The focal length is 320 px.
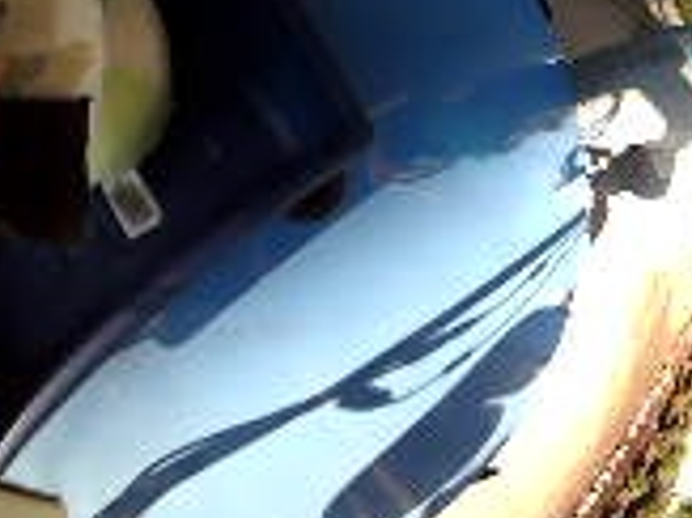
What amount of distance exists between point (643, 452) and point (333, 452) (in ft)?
20.61

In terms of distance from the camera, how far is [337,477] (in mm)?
333

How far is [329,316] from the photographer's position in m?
0.31

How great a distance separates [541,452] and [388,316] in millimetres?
2628

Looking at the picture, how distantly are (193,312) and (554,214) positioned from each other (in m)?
0.51

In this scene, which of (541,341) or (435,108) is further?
(541,341)

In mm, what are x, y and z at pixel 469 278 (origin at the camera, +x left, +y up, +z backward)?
(-150, -26, -375)

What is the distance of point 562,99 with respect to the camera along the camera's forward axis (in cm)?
42.8

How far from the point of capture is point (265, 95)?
0.23 meters

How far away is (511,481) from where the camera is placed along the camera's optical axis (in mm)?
1859

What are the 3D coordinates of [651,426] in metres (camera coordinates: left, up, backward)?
(-4.709, -2.873, -3.292)

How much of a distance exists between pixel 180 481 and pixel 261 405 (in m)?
0.12

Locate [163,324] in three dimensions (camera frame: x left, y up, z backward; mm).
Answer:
(150, -54, -247)

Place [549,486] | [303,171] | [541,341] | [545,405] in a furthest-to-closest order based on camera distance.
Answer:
1. [549,486]
2. [545,405]
3. [541,341]
4. [303,171]

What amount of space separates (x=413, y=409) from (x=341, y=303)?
0.17 meters

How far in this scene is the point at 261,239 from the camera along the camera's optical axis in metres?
0.27

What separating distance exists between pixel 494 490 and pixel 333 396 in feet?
7.55

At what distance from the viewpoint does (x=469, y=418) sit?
411 mm

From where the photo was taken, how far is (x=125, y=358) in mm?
236

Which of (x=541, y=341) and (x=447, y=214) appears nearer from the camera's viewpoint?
(x=447, y=214)

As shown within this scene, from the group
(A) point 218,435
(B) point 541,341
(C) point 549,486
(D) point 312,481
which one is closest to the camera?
(A) point 218,435

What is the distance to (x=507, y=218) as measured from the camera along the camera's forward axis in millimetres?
395

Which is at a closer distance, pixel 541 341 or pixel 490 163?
pixel 490 163
